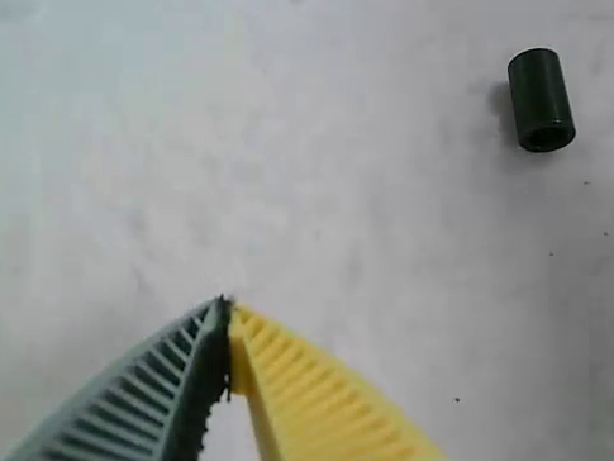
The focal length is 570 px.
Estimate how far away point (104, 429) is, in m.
0.083
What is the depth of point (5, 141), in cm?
24.1
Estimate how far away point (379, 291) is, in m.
0.187
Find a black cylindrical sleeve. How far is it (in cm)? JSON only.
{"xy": [542, 100], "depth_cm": 19.8}
